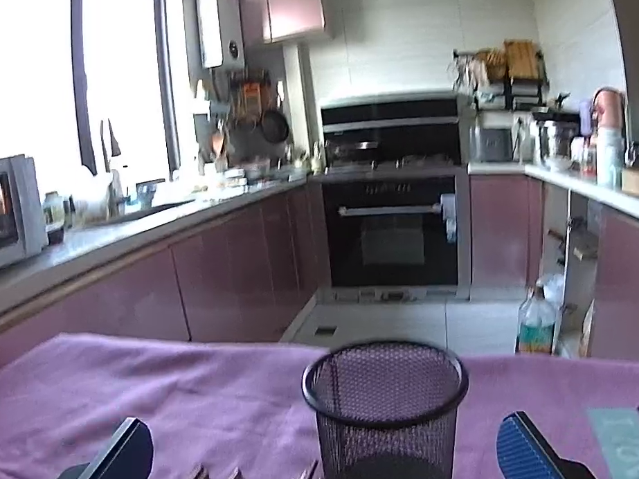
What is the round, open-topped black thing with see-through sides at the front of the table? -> It is a mesh pen holder or small basket.
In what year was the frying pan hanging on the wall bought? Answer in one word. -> Unknown
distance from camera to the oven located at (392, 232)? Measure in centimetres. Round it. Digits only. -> 236
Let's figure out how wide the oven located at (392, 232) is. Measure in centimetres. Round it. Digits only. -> 80
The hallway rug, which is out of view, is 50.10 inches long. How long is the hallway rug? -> 50.10 inches long
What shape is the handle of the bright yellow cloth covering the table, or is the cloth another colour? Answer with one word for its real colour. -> Purple
